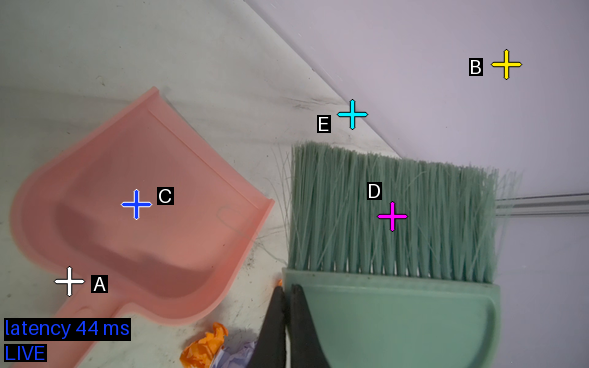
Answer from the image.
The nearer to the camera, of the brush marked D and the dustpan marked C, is the brush.
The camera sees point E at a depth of 34.9 centimeters.
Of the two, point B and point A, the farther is point B.
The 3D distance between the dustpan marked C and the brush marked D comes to 18.3 centimeters.
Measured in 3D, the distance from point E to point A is 36.8 centimeters.
